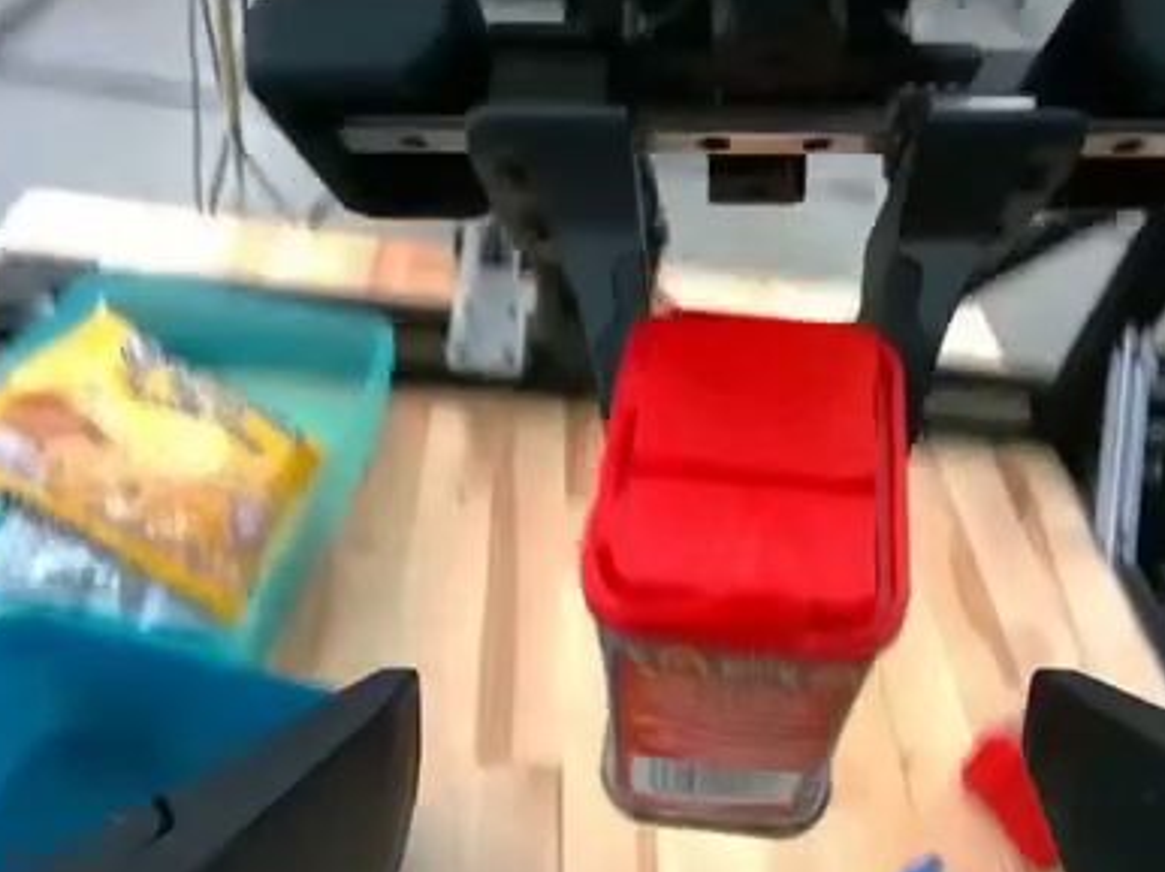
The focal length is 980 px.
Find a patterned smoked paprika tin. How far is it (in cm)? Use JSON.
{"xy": [743, 556], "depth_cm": 13.9}
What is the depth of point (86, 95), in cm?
262.1
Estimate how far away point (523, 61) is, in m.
0.17
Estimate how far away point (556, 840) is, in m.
0.45
